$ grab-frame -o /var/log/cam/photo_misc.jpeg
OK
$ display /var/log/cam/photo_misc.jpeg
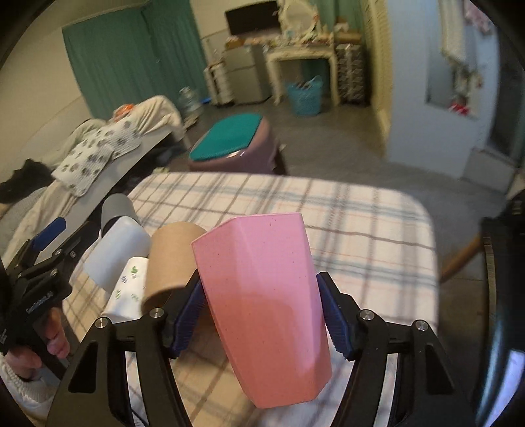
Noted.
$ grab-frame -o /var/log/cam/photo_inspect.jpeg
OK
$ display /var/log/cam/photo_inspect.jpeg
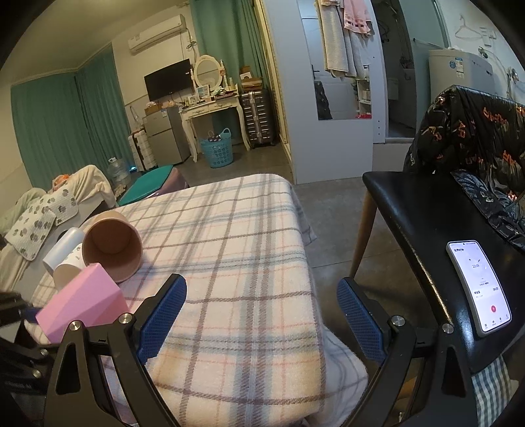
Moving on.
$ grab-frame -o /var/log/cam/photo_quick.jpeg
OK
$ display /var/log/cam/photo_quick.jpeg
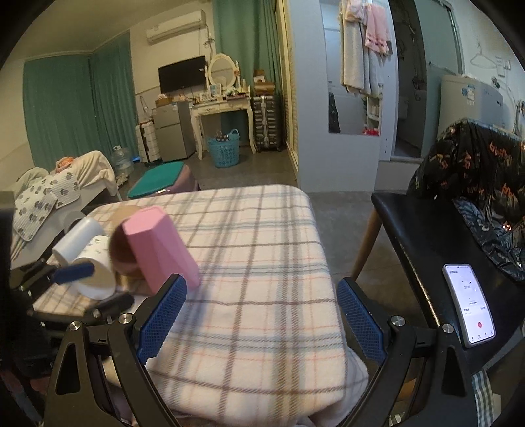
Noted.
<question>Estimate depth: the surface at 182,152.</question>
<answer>248.2 centimetres.</answer>
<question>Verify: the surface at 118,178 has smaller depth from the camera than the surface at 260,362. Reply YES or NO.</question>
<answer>NO.</answer>
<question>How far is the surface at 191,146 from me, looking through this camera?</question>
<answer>261.2 centimetres.</answer>
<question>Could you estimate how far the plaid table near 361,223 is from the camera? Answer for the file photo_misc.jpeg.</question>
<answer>22.8 centimetres.</answer>
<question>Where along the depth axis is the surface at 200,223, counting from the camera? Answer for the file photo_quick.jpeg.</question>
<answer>32.8 centimetres.</answer>
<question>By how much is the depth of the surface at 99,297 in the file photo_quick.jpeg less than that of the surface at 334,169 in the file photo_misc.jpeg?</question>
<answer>92.5 centimetres.</answer>
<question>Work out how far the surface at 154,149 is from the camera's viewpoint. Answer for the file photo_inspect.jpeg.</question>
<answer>236.3 centimetres.</answer>
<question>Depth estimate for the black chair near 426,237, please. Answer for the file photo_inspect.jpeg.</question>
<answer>26.0 centimetres.</answer>
